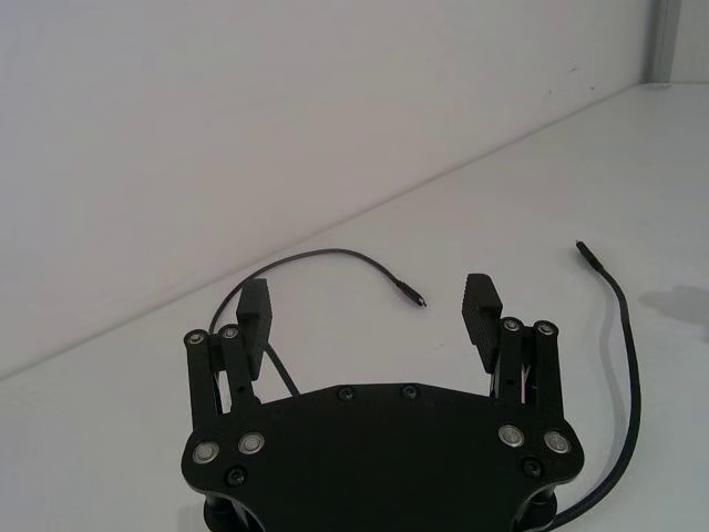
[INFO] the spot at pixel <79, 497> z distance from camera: 32.5cm
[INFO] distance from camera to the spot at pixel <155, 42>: 40.4cm
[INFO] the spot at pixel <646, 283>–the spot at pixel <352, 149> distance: 35.5cm
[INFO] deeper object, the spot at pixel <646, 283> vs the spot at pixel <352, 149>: the spot at pixel <352, 149>
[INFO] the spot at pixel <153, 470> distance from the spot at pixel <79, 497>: 5.6cm
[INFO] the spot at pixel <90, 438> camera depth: 37.1cm
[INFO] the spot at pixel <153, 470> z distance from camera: 33.2cm
